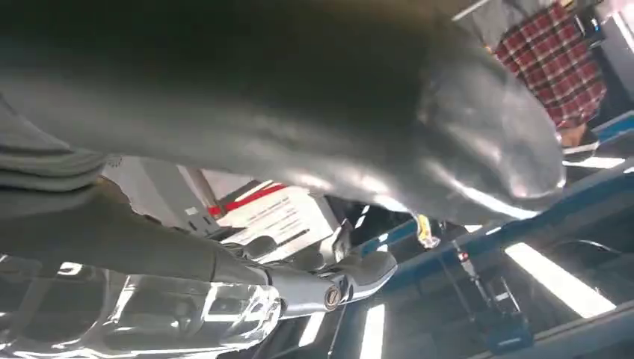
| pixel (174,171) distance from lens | 1.48 meters. |
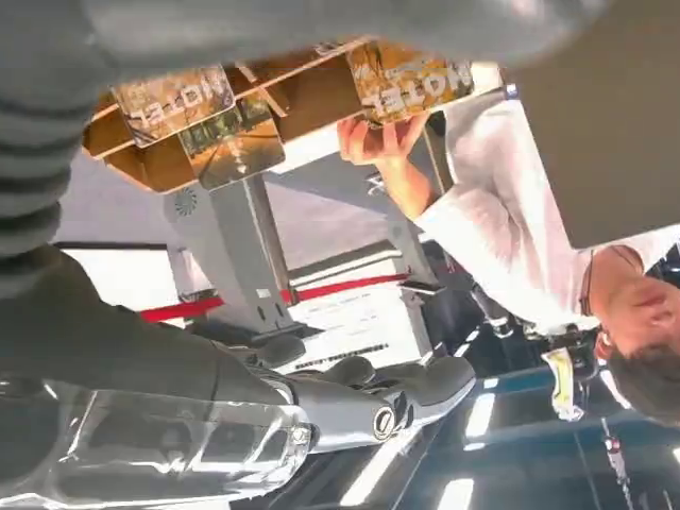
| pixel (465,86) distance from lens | 0.22 meters. |
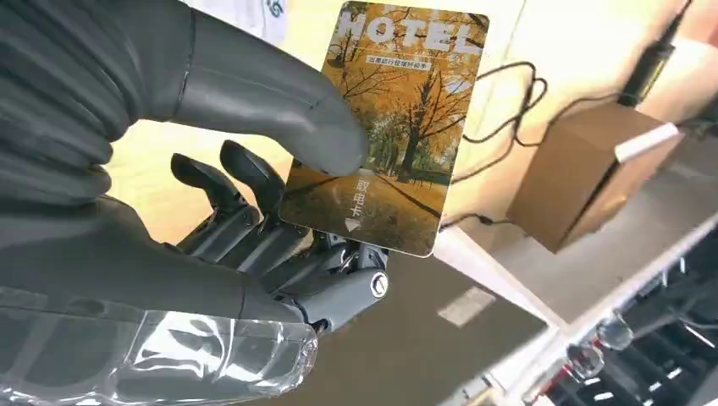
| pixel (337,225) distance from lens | 0.13 meters. |
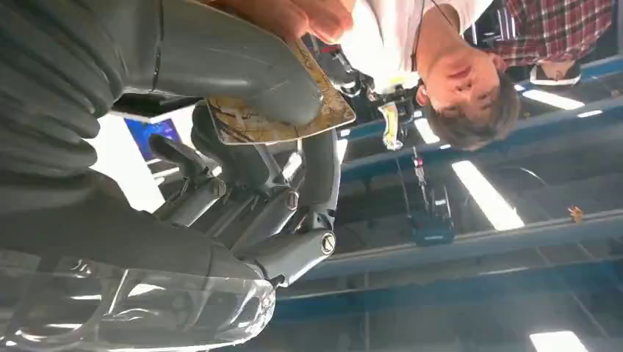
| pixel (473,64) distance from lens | 0.62 meters. |
